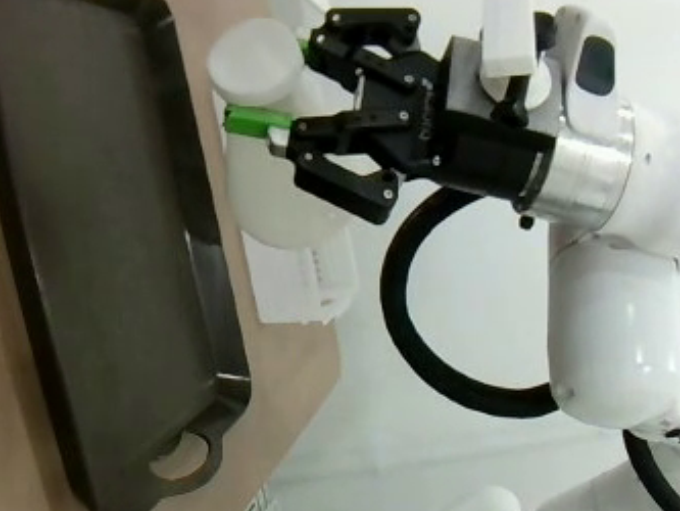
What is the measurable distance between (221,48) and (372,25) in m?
0.095

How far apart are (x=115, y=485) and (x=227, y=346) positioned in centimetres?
21.8

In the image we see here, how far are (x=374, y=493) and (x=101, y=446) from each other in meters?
1.559

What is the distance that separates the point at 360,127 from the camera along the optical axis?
40.4 centimetres

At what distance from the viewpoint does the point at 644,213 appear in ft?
1.300

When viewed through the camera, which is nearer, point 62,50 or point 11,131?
point 11,131

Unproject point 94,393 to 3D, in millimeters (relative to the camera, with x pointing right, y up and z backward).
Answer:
(-163, -91, -467)

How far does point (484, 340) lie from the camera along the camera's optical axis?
171.9 cm

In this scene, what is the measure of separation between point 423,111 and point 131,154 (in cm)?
27.1

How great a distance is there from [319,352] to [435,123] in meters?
0.642

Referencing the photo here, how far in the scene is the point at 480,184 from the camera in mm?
405

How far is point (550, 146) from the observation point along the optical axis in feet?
1.247

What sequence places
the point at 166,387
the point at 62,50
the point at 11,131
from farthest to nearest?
the point at 166,387 → the point at 62,50 → the point at 11,131

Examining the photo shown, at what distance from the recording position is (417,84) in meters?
0.413

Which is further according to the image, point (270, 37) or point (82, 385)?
point (82, 385)

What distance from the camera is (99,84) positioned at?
0.542 metres

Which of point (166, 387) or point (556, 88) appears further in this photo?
point (166, 387)

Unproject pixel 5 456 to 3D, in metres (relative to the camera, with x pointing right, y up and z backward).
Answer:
(-0.186, -0.110, -0.371)

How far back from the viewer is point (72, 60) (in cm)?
50.8

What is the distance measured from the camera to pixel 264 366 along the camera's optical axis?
0.791 metres

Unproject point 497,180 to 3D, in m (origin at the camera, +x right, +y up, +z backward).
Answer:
(0.086, 0.041, -0.399)

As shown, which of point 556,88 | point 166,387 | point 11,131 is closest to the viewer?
point 556,88

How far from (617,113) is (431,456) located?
1.596m
